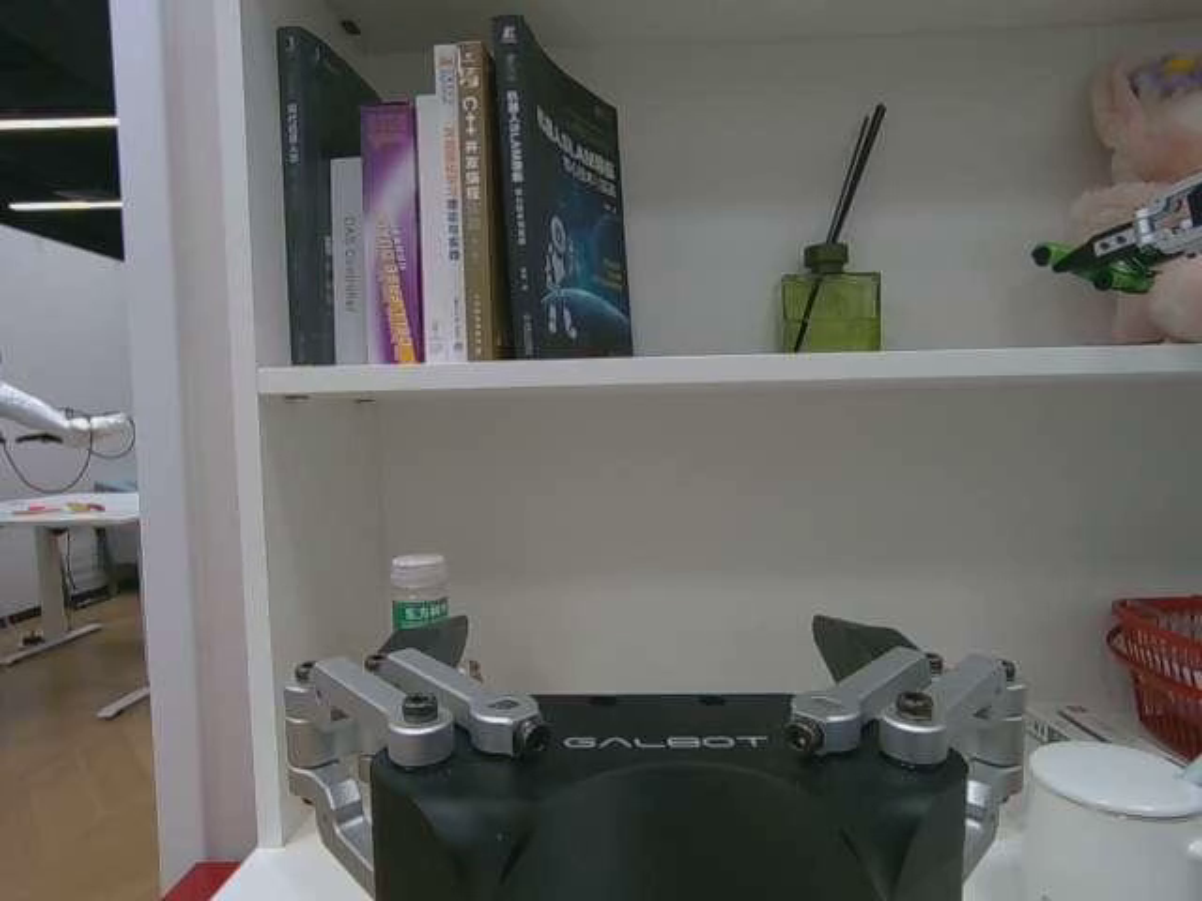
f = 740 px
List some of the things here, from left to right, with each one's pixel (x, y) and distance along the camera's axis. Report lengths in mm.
1. black book: [322, 98]; 563 mm
2. white book: [346, 173]; 570 mm
3. purple book: [387, 130]; 556 mm
4. white cap bottle: [419, 592]; 538 mm
5. white book: [438, 286]; 554 mm
6. white book: [446, 57]; 521 mm
7. brown book: [485, 278]; 535 mm
8. black book: [558, 139]; 601 mm
9. green glass diffuser bottle: [827, 306]; 679 mm
10. white mug: [1107, 821]; 386 mm
11. pink plush toy: [1150, 115]; 626 mm

